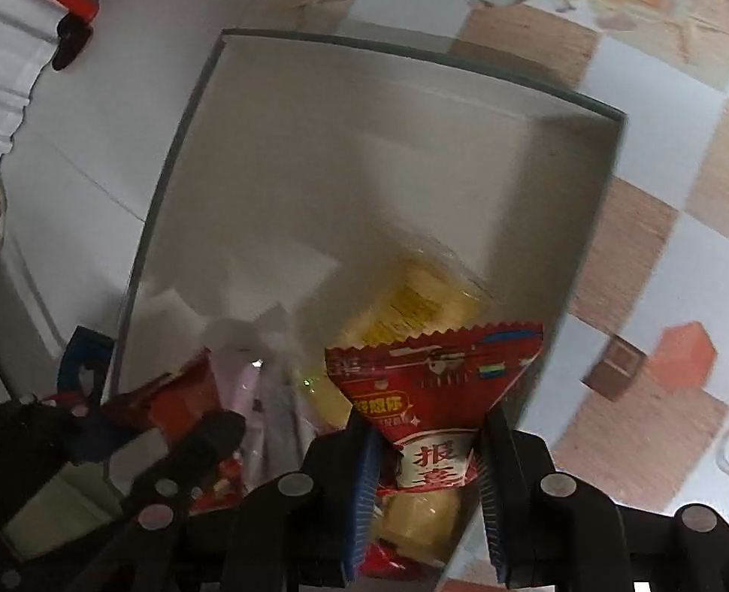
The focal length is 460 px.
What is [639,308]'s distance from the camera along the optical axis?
0.170m

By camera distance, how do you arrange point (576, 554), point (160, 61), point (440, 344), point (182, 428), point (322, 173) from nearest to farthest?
1. point (576, 554)
2. point (440, 344)
3. point (182, 428)
4. point (322, 173)
5. point (160, 61)

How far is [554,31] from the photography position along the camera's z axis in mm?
180

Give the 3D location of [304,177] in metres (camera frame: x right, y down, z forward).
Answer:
(-0.031, -0.059, 0.228)

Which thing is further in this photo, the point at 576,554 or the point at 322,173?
the point at 322,173

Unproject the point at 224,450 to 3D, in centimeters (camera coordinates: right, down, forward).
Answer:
(-5.1, 5.5, 15.5)

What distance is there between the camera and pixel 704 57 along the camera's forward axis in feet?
0.496

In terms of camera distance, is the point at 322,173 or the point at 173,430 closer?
the point at 173,430

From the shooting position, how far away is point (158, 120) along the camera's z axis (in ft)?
3.469

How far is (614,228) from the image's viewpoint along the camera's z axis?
0.175 metres

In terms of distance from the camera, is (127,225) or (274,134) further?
(127,225)

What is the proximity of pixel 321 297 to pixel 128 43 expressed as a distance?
141.3 cm

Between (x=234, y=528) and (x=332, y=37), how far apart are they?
196 millimetres

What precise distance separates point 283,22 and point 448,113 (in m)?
0.126

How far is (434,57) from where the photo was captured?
0.172m

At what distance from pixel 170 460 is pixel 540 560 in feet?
0.397

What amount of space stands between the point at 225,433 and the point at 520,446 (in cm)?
11.2

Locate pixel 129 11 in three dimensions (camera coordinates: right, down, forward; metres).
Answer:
(-0.810, -0.905, 1.174)

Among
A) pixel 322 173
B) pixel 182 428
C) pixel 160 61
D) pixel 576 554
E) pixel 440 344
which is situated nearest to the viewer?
pixel 576 554

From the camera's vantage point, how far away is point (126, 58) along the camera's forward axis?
1.146m

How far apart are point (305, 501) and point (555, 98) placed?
16.1cm

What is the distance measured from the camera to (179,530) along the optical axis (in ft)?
0.231

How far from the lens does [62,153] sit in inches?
49.49
